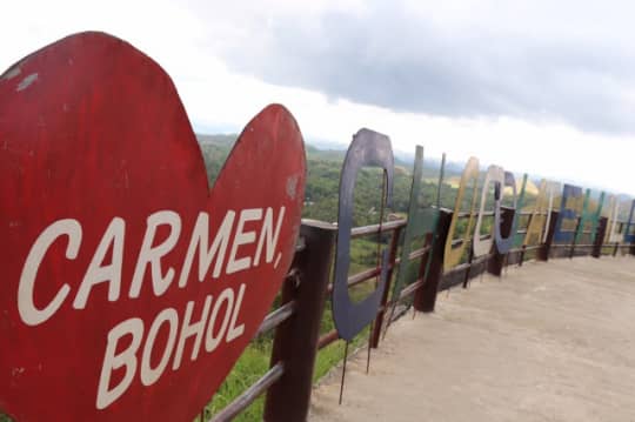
The depth of the metal letter sculpture at 352,165 is 4.69 m.
The depth of the spot at 31,241 is 2.90 m.
In the real scene, the metal letter sculpture at 352,165 and the spot at 31,241 are separated by 2.15 m, point to point.
The camera sees the spot at 229,171 at a depth of 3.47 m.
distance from the spot at 229,171 to the spot at 133,201 is roughly 0.49 m
Seen from the camera, the spot at 133,201 lies at a depth of 3.10 m.
